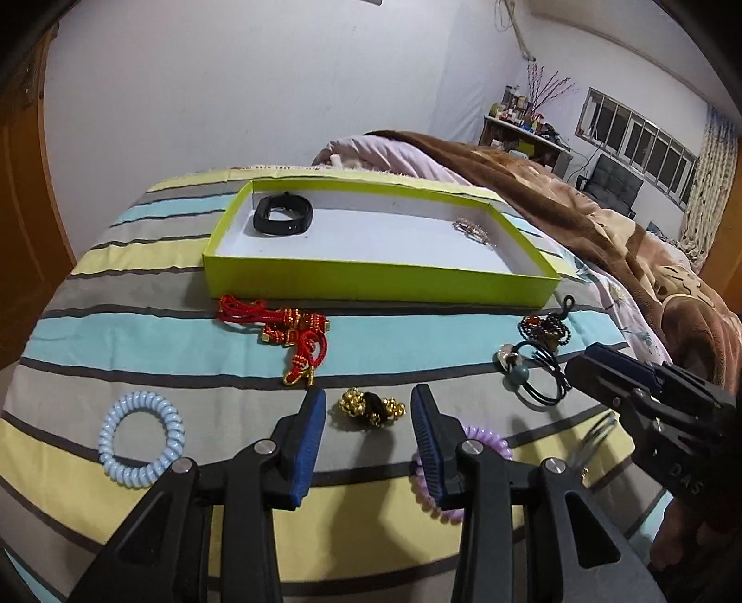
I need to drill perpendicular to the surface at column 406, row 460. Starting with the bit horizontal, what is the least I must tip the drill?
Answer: about 90 deg
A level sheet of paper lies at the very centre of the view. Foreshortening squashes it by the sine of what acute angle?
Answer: about 42 deg
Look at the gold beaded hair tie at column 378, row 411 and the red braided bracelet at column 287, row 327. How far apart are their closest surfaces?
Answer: about 0.020 metres
